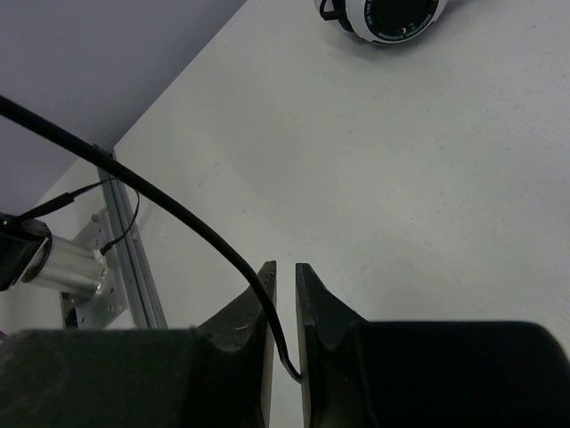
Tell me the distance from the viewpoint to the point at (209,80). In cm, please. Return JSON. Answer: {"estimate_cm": 54.2}
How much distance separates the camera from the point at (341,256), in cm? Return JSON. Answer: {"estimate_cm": 30.6}
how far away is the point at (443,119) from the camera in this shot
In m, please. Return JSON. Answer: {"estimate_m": 0.306}
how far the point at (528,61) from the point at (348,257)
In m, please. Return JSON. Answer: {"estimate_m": 0.220}
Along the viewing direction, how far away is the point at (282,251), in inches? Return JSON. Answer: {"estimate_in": 13.4}
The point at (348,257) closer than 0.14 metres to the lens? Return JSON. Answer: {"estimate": false}
